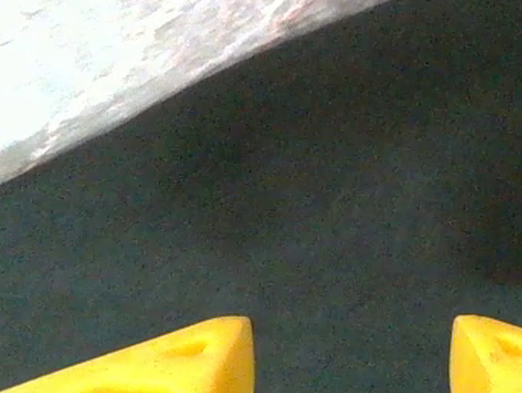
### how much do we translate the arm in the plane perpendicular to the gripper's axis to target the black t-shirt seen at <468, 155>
0.019 metres to the right, then 0.024 metres up.

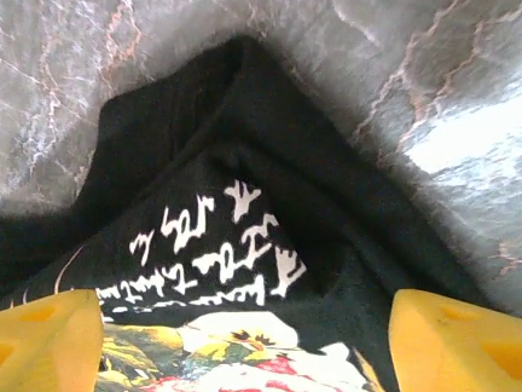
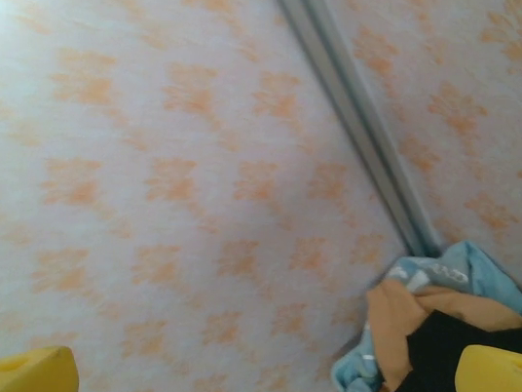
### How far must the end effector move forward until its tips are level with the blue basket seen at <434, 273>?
0.324 metres.

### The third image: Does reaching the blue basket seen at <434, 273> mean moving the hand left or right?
Right.

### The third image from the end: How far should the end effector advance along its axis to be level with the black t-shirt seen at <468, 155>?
0.017 metres.

